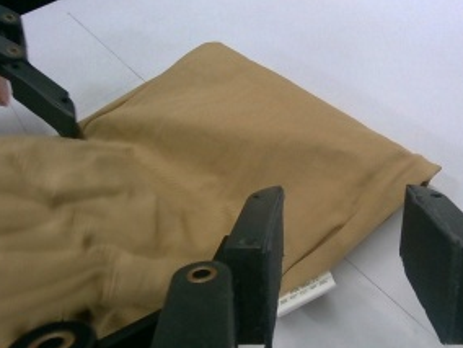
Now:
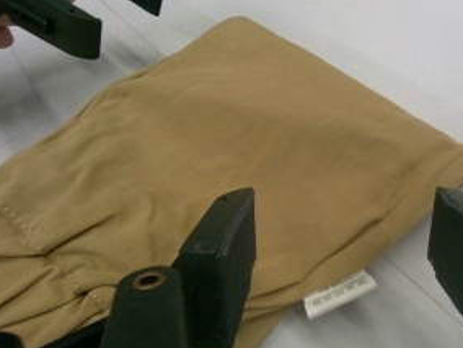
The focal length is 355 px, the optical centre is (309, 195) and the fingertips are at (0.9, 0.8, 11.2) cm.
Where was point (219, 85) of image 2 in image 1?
[193, 106]
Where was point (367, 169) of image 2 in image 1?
[331, 180]
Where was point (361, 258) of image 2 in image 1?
[326, 261]
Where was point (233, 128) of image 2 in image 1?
[213, 149]
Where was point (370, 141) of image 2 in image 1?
[333, 154]
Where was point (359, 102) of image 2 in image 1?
[321, 118]
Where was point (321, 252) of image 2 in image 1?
[293, 256]
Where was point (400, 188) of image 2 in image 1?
[360, 196]
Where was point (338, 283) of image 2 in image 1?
[306, 284]
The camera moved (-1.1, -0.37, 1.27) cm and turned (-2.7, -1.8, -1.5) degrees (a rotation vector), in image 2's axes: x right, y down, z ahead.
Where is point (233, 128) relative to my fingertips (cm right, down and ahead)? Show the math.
Match in image 1: (213, 149)
Lens distortion: small
Corrected for the turn = (213, 149) rotated by (2.7, 1.8, 1.5) degrees = (226, 130)
Disparity in x = 226 - 233 = -7 px, too small to triangulate
Estimated depth ≈ 19.2 cm
Right of the camera = (x - centre x) × depth / focal length = (233 - 309) × 19.2 / 355 = -4.1 cm
Down from the camera = (y - centre y) × depth / focal length = (128 - 195) × 19.2 / 355 = -3.6 cm
From the fingertips = (right, down, depth) - fingertips = (-4.1, -3.6, 19.2) - (0.9, 0.8, 11.2) = (-5.0, -4.4, 8.0) cm
Would closing now pinch that exact spot? no
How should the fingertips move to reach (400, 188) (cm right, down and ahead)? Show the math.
Match in image 1: (360, 196)
Lens distortion: small
Corrected for the turn = (360, 196) rotated by (2.7, 1.8, 1.5) degrees = (372, 181)
Disparity in x = 372 - 400 = -28 px
Pixels from centre = 372 - 309 = 63 px
Depth = (focal length × move right - pixels from centre × move ahead) / disparity = (355 × (-1.1) - 63 × 1.27) / (-28) = (-390.5 - 80.01) / (-28) = -470.51 / (-28) = 16.8 cm
Right of the camera = (x - centre x) × depth / focal length = (400 - 309) × 16.8 / 355 = 4.3 cm
Down from the camera = (y - centre y) × depth / focal length = (188 - 195) × 16.8 / 355 = -0.3 cm
From the fingertips = (right, down, depth) - fingertips = (4.3, -0.3, 16.8) - (0.9, 0.8, 11.2) = (3.4, -1.1, 5.6) cm
Would closing now pinch that exact spot? no
